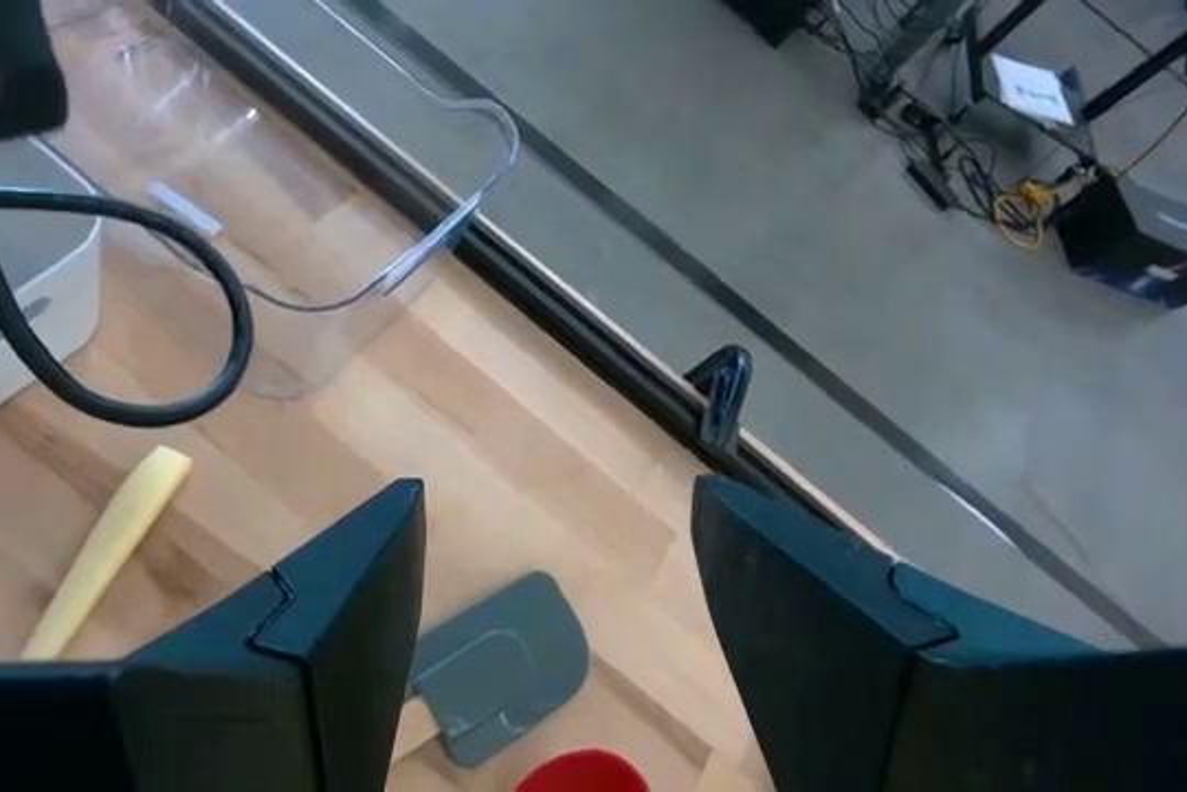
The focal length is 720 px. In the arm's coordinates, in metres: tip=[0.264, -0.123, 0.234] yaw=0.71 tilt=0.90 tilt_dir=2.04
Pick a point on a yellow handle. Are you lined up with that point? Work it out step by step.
Yellow handle: at (104, 548)
Going straight down, the gripper lands at: (367, 690)
Gap right in the picture ~ -0.116 m
Gap up in the picture ~ 0.048 m
Picture right, in the arm's axes = (cos(yaw), sin(yaw)) = (cos(0.71), sin(0.71)) = (0.758, 0.652)
Picture up, in the arm's axes = (-sin(yaw), cos(yaw)) = (-0.652, 0.758)
Move = gap right * picture right + gap up * picture up = -0.116 * (0.758, 0.652) + 0.048 * (-0.652, 0.758) = (-0.119, -0.039) m
Goal = tip + move = (0.264, -0.123) + (-0.119, -0.039) = (0.145, -0.162) m
Distance to move = sqrt((-0.119)**2 + (-0.039)**2) = 0.125 m
Lined up (within 0.02 m)? 0.125 >= 0.02, so no
